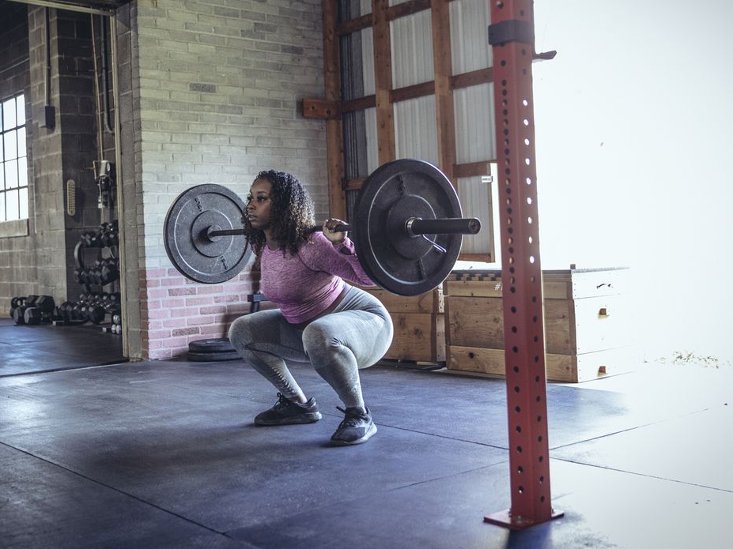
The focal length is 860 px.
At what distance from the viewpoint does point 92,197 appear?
975 cm

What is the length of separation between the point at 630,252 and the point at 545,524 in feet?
10.6

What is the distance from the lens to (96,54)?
9540 millimetres

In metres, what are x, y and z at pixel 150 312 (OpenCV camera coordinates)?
(-1.59, 0.28, 6.25)

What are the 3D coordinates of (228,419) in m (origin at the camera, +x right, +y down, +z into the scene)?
(-0.66, 0.69, 4.08)

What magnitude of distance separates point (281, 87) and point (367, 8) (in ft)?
3.09

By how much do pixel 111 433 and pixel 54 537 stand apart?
1415 mm

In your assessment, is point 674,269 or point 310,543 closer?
point 310,543

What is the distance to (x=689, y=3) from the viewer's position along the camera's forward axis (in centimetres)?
490

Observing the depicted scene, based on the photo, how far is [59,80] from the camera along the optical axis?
9.56 m

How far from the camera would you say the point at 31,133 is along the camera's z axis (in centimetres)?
1041

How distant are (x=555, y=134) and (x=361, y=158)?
187cm

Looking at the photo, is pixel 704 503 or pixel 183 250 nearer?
pixel 704 503

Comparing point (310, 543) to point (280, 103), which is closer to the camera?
point (310, 543)

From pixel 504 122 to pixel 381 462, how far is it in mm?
1383

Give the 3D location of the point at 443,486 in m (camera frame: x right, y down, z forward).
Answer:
(0.26, 0.71, 2.88)

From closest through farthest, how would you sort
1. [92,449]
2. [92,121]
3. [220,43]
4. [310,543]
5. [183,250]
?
1. [310,543]
2. [92,449]
3. [183,250]
4. [220,43]
5. [92,121]

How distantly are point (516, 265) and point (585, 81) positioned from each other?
3333mm

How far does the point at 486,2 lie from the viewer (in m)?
6.07

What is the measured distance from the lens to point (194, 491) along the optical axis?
289cm

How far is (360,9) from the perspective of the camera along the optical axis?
276 inches

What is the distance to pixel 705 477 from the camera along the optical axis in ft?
9.58

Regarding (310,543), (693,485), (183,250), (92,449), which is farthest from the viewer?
(183,250)
